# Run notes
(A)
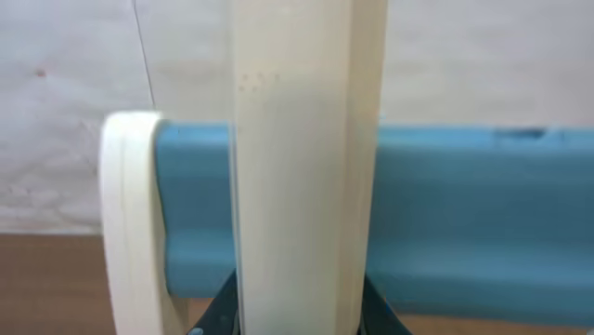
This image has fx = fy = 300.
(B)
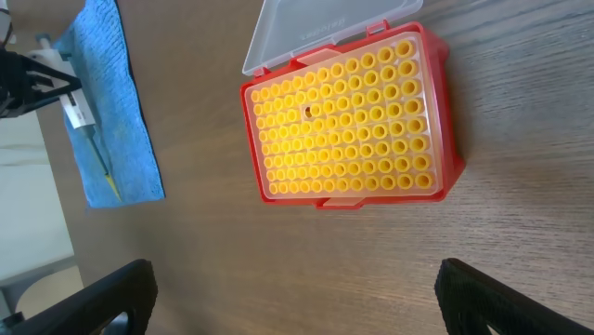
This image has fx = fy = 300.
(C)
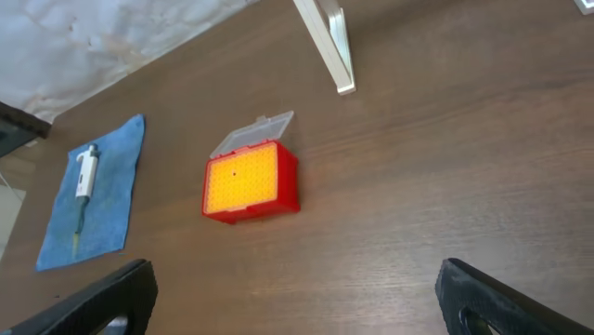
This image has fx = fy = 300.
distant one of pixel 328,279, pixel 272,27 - pixel 272,27
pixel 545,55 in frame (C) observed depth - 330 mm
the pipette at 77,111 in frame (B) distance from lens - 478 mm
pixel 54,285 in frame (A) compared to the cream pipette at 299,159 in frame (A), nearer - the cream pipette at 299,159 in frame (A)
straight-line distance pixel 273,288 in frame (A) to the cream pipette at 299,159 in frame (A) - 25 mm
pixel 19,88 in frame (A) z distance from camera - 390 mm
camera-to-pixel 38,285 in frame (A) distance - 396 mm
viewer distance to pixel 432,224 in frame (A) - 90 mm
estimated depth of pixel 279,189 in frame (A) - 51 mm
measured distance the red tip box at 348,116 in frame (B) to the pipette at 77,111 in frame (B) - 493 mm
